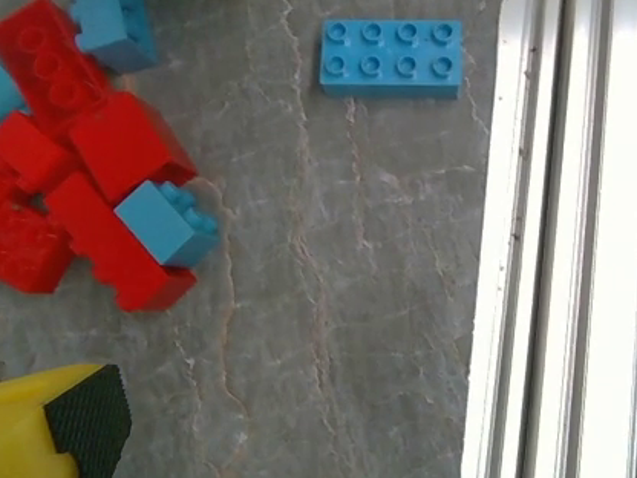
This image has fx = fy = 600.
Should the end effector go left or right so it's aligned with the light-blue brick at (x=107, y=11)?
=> left
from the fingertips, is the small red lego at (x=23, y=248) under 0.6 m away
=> Yep
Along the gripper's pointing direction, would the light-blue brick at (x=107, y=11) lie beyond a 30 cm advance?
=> Nope
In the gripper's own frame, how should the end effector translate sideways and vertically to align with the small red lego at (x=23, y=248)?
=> Left: 0.172 m, down: 0.072 m
